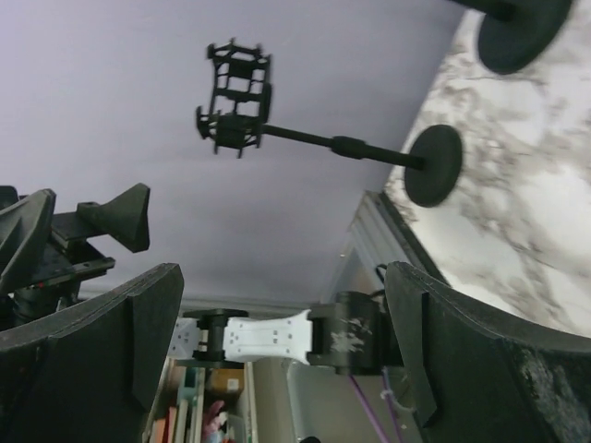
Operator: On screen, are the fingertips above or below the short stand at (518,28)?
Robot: below
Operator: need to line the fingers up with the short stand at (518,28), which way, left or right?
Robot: right
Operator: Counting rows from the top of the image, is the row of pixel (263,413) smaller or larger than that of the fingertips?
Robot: larger
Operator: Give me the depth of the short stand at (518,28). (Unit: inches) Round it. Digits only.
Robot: 14
